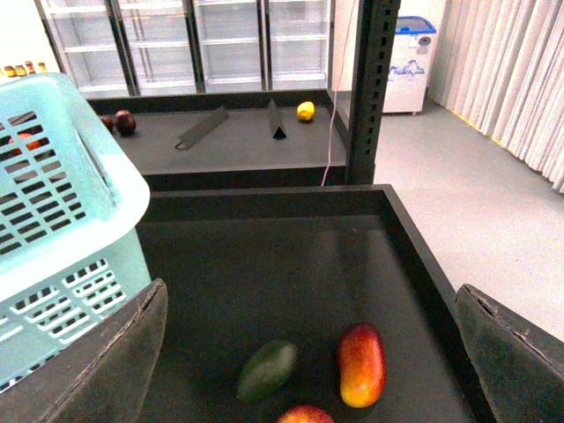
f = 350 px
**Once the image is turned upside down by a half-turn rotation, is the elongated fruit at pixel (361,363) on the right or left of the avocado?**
left

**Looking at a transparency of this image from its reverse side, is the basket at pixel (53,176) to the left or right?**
right

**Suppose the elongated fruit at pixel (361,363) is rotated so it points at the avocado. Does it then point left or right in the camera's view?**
left

